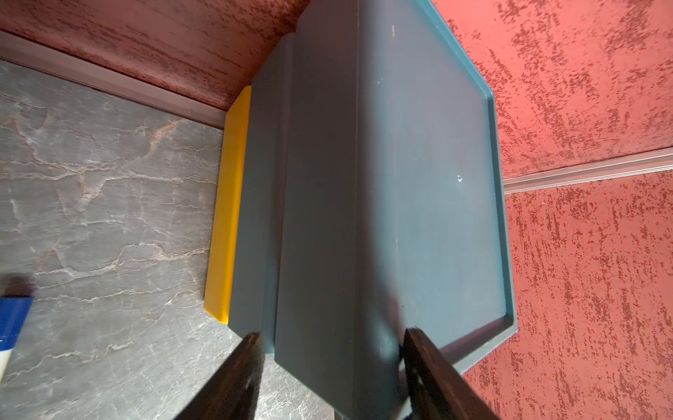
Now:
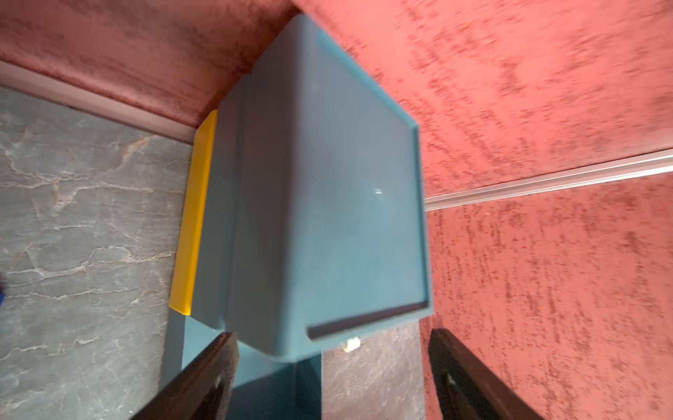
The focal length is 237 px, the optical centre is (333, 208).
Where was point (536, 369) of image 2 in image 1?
[602, 381]
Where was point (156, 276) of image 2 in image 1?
[189, 275]
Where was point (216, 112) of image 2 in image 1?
[249, 89]
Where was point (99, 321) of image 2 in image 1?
[132, 325]
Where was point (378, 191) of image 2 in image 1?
[458, 178]
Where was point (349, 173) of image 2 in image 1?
[432, 154]
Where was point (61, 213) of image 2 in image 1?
[88, 207]
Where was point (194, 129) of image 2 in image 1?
[223, 112]
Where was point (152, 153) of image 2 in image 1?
[181, 139]
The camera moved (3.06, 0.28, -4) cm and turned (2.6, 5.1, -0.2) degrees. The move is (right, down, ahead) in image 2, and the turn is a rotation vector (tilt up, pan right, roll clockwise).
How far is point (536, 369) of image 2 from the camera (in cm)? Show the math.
Match in image 1: (602, 381)
Lens distortion: small, but non-square pixels can throw off triangulation
Depth by eye ≈ 55.5 cm
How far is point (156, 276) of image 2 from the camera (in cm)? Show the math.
Match in image 1: (189, 275)
Lens distortion: small
With the camera's turn undone = (189, 275) rotated by (-2.6, -5.1, 0.2) degrees = (156, 291)
Parallax in y = 291 − 276 = 15 px
Pixels from centre = 291 − 208 = 83 px
Depth = (focal length × move down − pixels from centre × move ahead) / parallax = (237 × 0.28 − 83 × (-4)) / 15 = (66.36 − (-332)) / 15 = 398.36 / 15 = 26.6 cm
